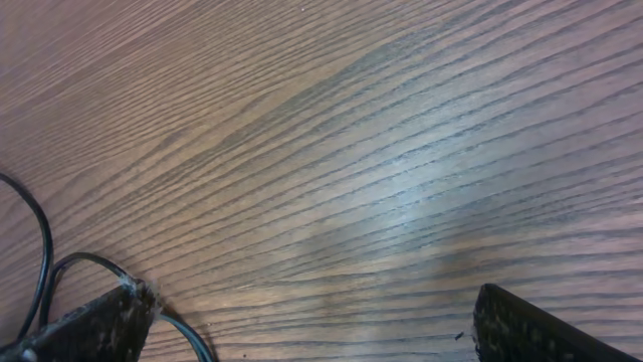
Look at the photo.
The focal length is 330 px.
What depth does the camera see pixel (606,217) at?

Roughly 15 centimetres.

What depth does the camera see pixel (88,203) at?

Roughly 26 centimetres.

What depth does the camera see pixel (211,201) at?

Roughly 22 centimetres.

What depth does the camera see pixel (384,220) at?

Roughly 18 centimetres.

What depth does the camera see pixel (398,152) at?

Roughly 18 centimetres.

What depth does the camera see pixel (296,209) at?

Roughly 20 centimetres.

